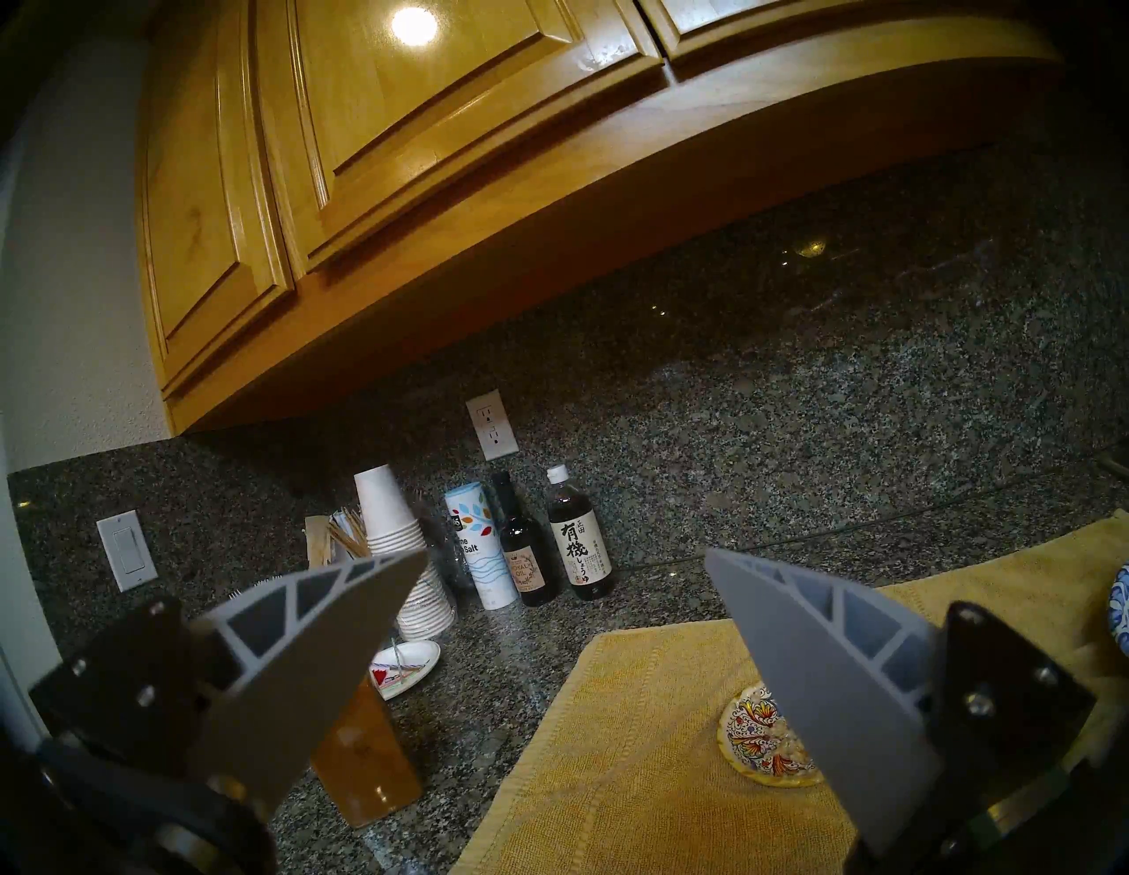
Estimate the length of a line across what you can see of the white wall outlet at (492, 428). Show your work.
Physical size ≈ 11.0 cm
Opposite edges: (481, 395), (502, 455)
Apparent size = √((502 − 481)² + (455 − 395)²) = 64 px
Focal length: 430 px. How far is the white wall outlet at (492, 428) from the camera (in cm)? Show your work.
Depth = focal length × physical size / apparent size = 430 × 11.0 / 64 = 73.9 cm
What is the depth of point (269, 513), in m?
0.770
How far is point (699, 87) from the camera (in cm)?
29.9
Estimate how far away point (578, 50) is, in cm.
30.4
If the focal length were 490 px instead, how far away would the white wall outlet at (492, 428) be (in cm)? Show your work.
Depth = focal length × physical size / apparent size = 490 × 11.0 / 64 = 84.2 cm
